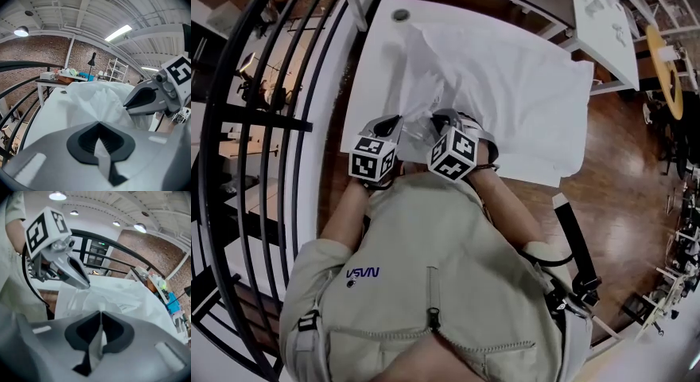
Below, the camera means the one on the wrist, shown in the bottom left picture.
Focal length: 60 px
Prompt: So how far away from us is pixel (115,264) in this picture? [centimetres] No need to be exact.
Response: Somewhere near 460 centimetres.

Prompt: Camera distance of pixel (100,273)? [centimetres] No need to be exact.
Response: I'd estimate 574 centimetres.

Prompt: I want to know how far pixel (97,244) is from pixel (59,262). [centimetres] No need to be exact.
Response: ~629 centimetres

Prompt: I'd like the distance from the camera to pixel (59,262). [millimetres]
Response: 94 millimetres from the camera.

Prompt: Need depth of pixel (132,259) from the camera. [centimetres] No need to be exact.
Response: Estimated at 298 centimetres.

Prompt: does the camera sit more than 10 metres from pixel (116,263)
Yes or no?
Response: no

